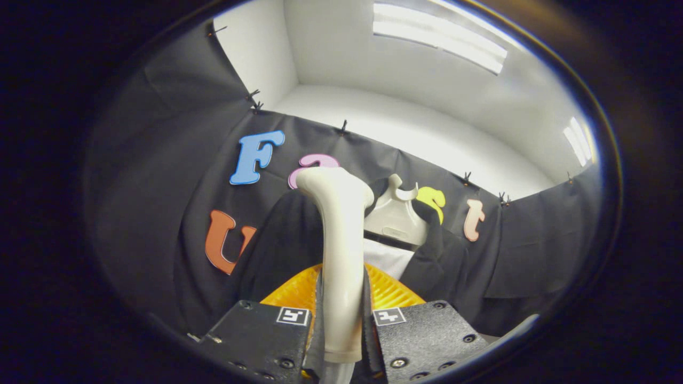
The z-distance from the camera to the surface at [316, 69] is 152.8 cm.
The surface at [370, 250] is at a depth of 24.9 cm.
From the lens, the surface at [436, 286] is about 22.4 cm away.
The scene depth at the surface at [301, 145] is 83.9 cm.
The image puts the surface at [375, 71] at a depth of 136.8 cm.
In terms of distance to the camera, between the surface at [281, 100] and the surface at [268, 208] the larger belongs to the surface at [281, 100].
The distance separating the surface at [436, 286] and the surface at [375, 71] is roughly 209.9 cm.
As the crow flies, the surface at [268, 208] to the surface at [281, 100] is 171.8 cm.
